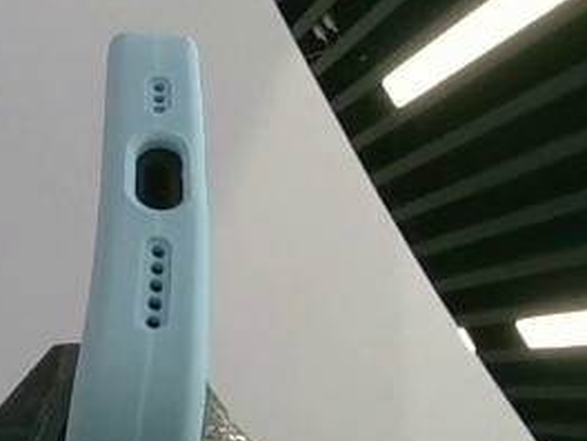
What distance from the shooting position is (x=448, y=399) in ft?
3.162

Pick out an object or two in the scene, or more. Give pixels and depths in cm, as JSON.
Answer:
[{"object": "case", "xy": [145, 281], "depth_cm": 9.3}]

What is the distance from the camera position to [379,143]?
3072 mm

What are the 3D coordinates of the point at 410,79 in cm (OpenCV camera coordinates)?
(34.0, -42.1, 274.1)

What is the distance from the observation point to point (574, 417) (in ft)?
9.664

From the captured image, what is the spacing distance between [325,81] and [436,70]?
2.084 ft

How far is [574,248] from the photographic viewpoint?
2.561 metres

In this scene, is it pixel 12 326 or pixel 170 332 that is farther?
pixel 12 326

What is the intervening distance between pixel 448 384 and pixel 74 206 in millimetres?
443

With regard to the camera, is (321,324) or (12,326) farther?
(321,324)

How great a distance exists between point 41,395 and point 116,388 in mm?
34

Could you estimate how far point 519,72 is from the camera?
2409mm

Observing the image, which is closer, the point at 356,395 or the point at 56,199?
the point at 56,199

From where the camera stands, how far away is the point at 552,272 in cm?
273.2

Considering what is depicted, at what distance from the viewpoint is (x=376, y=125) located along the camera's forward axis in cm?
301.7

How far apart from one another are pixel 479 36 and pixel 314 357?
66.27 inches

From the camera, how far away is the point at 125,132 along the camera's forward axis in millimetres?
107

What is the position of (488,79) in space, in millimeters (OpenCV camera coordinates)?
(520, -382, 2516)
